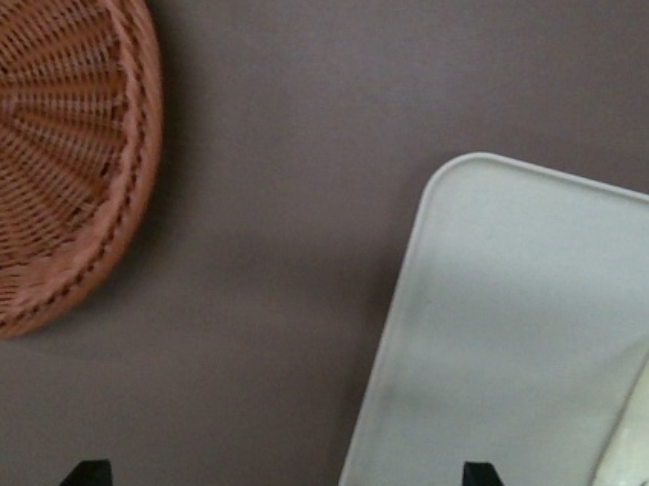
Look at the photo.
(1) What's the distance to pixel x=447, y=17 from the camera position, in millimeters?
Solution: 347 millimeters
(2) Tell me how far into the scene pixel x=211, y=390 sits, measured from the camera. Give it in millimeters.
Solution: 403 millimeters
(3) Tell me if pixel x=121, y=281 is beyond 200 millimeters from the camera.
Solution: yes
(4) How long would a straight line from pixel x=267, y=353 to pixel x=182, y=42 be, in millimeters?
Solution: 203 millimeters
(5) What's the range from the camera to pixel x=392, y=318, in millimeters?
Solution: 376 millimeters
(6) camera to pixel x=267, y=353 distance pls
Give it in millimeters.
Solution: 394 millimeters
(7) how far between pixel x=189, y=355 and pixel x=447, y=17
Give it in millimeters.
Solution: 268 millimeters
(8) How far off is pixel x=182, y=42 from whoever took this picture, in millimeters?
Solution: 367 millimeters
